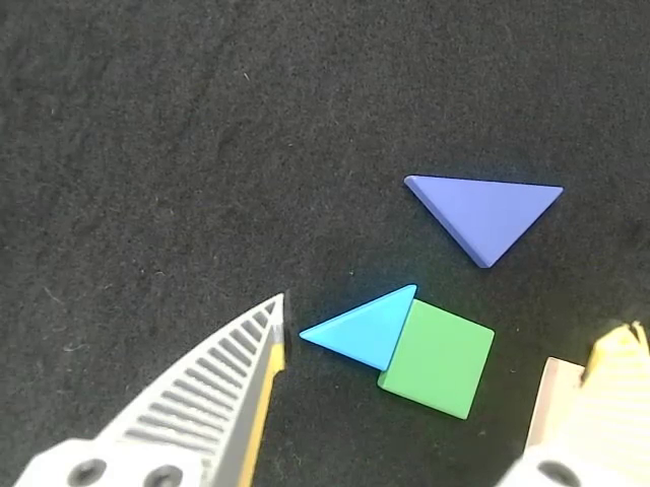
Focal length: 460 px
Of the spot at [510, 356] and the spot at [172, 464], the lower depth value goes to the spot at [172, 464].
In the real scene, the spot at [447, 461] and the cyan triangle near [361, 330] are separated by 0.06 m, point to point.
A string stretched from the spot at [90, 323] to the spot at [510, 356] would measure 0.16 m.
